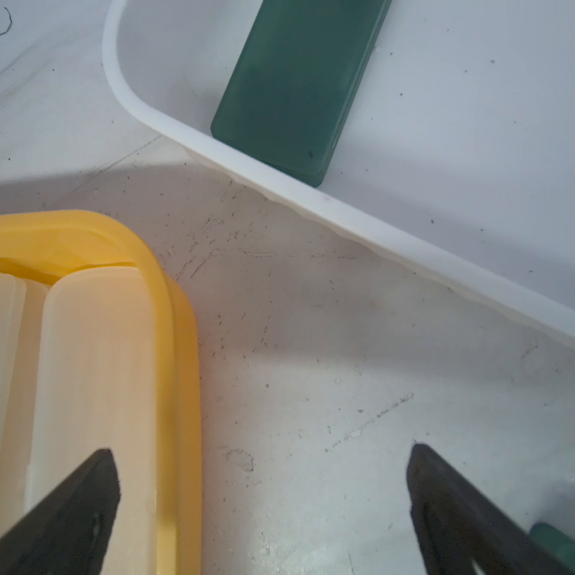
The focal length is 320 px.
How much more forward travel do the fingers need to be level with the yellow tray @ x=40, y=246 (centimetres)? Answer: 8.7 cm
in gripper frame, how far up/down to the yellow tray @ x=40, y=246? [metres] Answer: up: 0.031 m
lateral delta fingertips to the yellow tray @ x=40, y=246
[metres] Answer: left: 0.109 m
